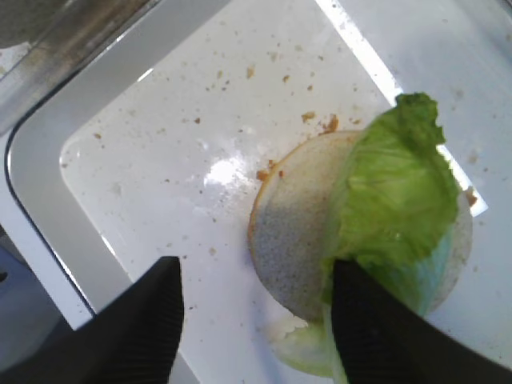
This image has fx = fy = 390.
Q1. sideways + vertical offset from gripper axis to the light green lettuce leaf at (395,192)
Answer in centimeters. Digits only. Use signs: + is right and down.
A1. [4.4, -2.5]

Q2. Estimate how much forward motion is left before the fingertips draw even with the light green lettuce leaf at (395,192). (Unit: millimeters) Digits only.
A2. 15

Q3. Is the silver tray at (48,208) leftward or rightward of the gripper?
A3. left

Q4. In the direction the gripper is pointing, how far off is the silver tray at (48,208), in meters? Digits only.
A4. 0.080

